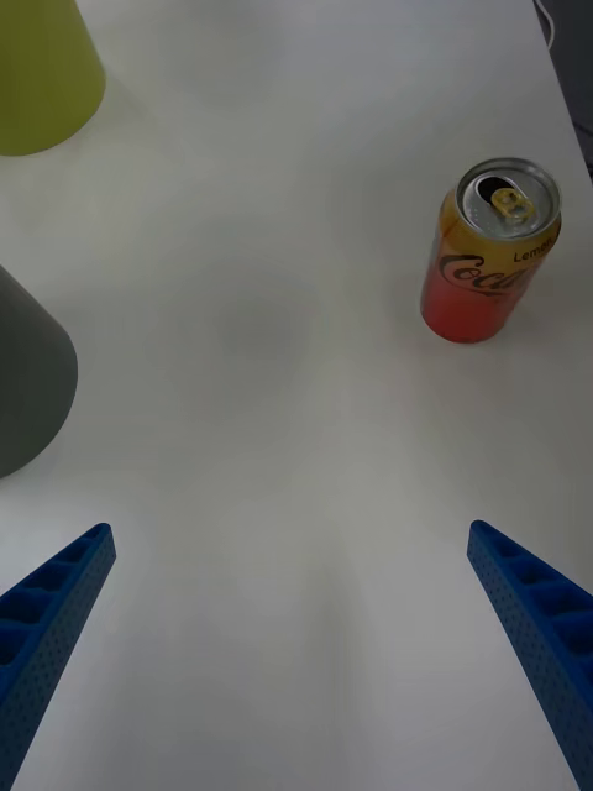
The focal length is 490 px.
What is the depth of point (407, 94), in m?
0.447
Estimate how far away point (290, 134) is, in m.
0.452
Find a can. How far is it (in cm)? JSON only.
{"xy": [492, 255], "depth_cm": 25.9}
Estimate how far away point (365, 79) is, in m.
0.461
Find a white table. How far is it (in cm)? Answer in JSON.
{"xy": [284, 407], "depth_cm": 36.6}
